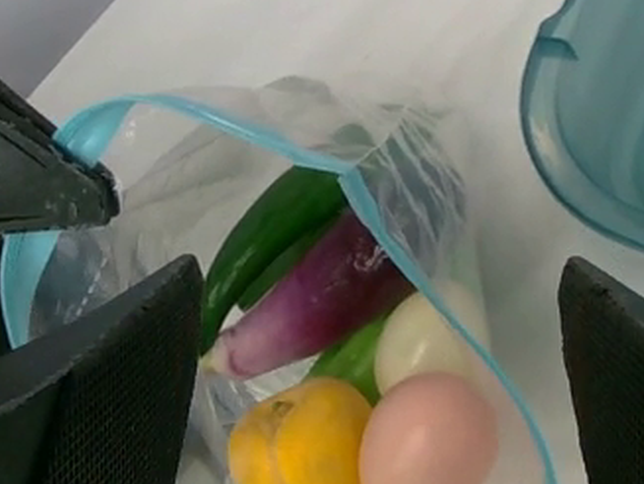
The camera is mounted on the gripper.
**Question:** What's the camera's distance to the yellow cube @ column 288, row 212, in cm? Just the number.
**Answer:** can't see any yellow cube

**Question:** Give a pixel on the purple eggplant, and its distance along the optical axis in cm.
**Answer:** column 333, row 300, 33 cm

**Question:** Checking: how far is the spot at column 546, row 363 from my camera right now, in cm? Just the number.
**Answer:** 37

